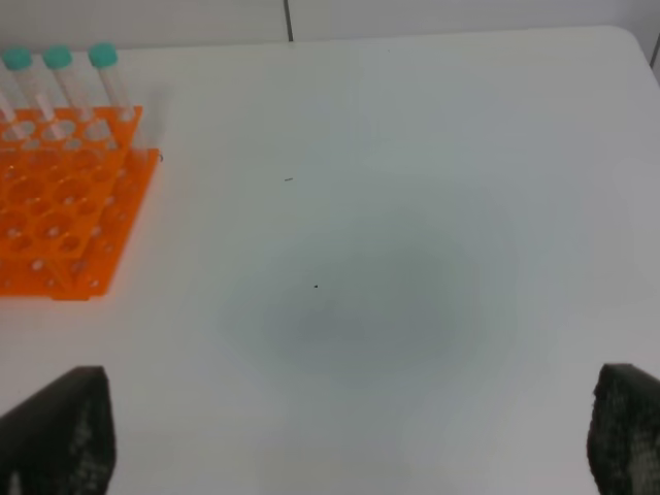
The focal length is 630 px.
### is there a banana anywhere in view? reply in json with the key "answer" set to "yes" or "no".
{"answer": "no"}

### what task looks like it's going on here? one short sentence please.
it looks like a lab task handling capped tubes in a rack, though nothing is being moved yet.

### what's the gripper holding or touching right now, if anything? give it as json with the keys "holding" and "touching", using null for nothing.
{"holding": null, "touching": null}

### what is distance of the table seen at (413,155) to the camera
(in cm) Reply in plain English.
The table seen at (413,155) has a depth from the camera of 47.4 centimeters.

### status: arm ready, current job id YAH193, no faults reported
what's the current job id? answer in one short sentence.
the current job id is YAH193.

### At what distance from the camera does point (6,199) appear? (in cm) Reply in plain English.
The range from the camera to point (6,199) is 38.9 centimeters.

